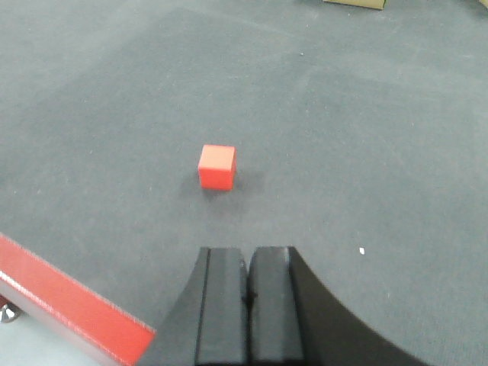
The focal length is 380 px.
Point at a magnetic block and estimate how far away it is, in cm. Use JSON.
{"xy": [217, 159], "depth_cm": 40.8}
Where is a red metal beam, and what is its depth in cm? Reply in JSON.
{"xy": [102, 329], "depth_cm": 31.7}
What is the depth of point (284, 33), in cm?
65.9
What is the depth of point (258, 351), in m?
0.079
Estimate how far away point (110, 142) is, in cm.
47.6
